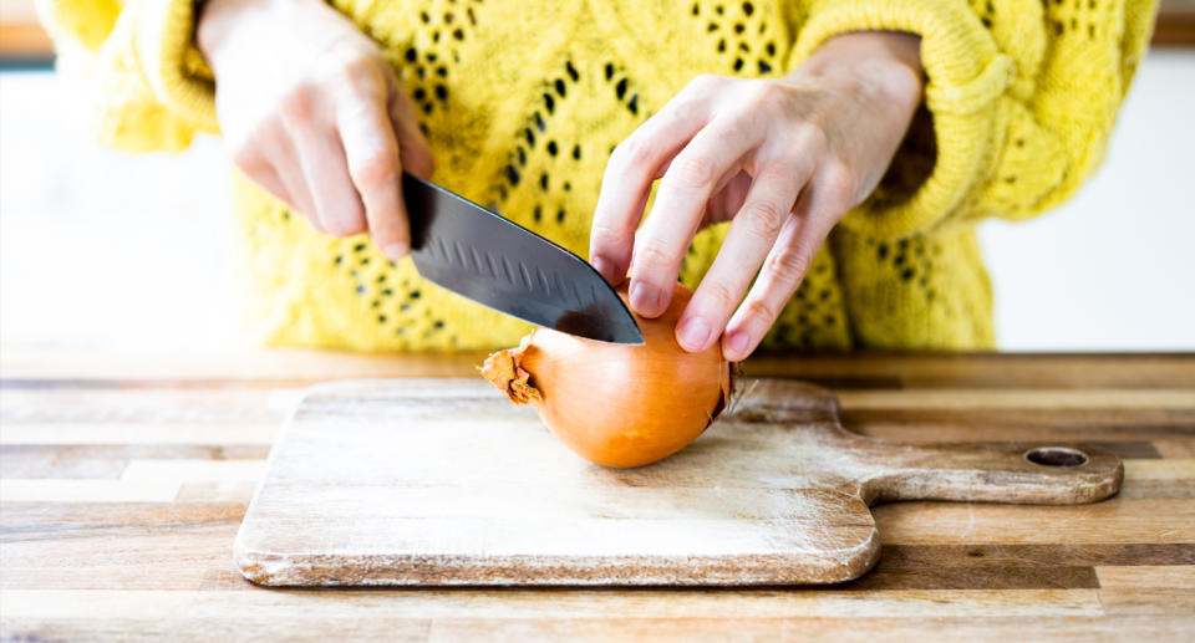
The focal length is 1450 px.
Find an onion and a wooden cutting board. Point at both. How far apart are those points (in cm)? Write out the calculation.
Onion: at (616, 388), depth: about 55.9 cm
Wooden cutting board: at (596, 515), depth: about 56.3 cm
Gap across the image: about 5.0 cm
Depth gap = 56.3 - 55.9 = 0.4 cm
Total distance = sqrt(gap across the image^2 + depth gap^2) = sqrt(5.0^2 + 0.4^2) = 5.0 cm
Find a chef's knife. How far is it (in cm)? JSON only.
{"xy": [509, 268], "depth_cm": 57.7}
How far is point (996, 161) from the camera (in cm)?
66.7
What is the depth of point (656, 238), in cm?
53.4
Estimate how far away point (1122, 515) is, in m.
0.58
